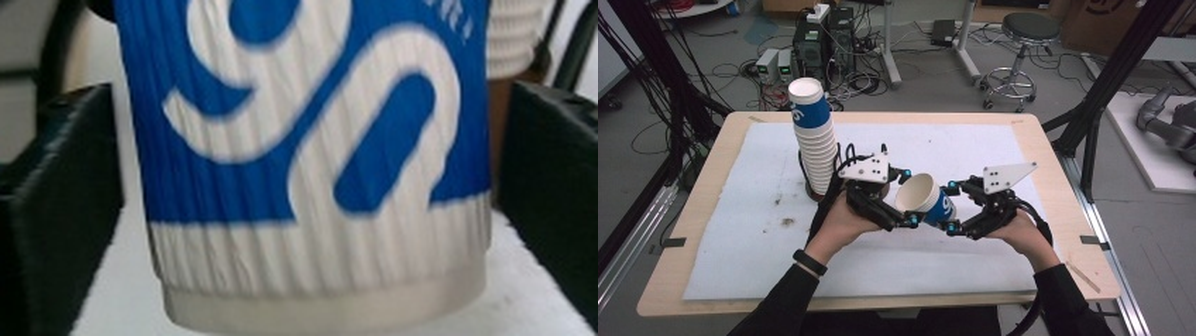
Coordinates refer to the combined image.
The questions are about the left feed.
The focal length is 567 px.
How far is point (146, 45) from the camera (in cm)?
8.5
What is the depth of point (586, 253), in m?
0.083
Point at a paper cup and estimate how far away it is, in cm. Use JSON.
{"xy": [305, 87], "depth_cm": 7.7}
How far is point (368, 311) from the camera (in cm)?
7.7
